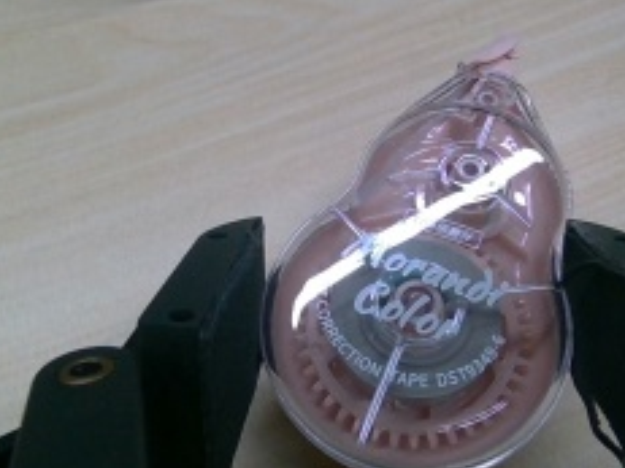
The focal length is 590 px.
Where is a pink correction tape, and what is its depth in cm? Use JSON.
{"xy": [418, 347], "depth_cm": 8.5}
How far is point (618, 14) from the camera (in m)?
0.182
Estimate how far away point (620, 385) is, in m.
0.080
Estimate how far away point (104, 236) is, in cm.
13.3
